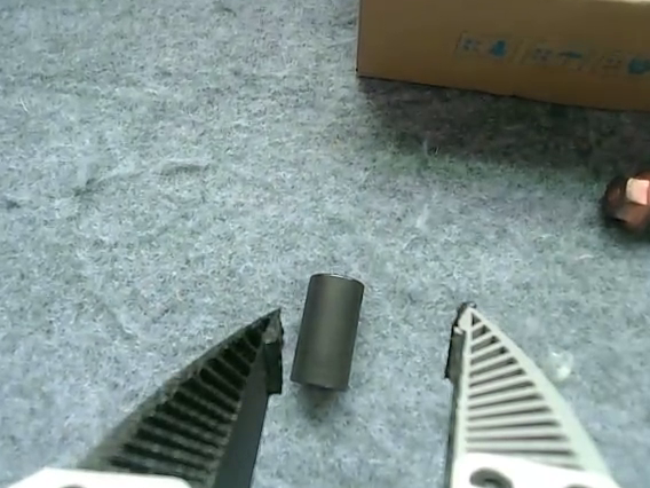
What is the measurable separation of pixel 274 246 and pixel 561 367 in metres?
0.100

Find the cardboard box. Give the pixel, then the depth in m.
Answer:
[517,25], 0.159 m

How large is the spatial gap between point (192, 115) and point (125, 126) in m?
0.026

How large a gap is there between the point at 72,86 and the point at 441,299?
0.162m

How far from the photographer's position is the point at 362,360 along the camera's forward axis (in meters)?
0.167

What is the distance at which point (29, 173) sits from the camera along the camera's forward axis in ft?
0.625

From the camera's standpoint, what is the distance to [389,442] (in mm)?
159

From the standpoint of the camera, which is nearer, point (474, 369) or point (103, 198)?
point (474, 369)

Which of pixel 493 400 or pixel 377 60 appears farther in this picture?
pixel 377 60

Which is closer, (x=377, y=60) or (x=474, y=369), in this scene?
(x=474, y=369)

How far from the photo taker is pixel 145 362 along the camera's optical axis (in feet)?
0.552

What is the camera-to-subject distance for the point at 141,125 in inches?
7.68

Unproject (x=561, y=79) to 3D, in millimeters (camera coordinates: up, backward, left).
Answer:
(56, -179, -80)

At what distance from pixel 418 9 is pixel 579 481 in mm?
135

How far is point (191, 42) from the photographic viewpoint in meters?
0.206

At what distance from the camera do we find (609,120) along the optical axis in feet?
0.621

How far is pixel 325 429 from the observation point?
16.1 cm

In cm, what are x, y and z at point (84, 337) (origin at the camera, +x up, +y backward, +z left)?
(-3.1, -17.1, 8.1)
